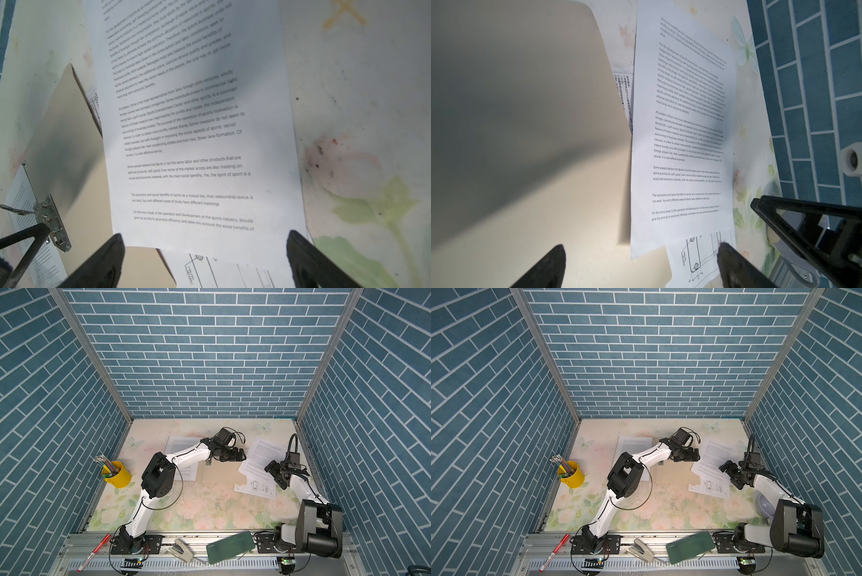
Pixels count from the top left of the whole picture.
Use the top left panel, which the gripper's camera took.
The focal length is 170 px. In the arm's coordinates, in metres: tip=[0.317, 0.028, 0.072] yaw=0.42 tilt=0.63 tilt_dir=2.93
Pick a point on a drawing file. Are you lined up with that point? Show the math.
Drawing file: at (218, 271)
Going straight down, the gripper lands at: (235, 199)
Offset right in the picture ≈ -0.016 m
Offset up in the picture ≈ -0.070 m
Picture right, in the arm's axes = (cos(yaw), sin(yaw)) = (cos(0.42), sin(0.42)) = (0.913, 0.408)
Picture up, in the arm's axes = (-sin(yaw), cos(yaw)) = (-0.408, 0.913)
Move = offset right × picture right + offset up × picture up = -0.016 × (0.913, 0.408) + (-0.070) × (-0.408, 0.913) = (0.014, -0.070) m
Goal = tip + move = (0.317, 0.028) + (0.014, -0.070) = (0.331, -0.042) m
Distance to move = √(0.014² + (-0.070)²) = 0.071 m
Lined up (within 0.02 m)? 0.071 ≥ 0.02, so no
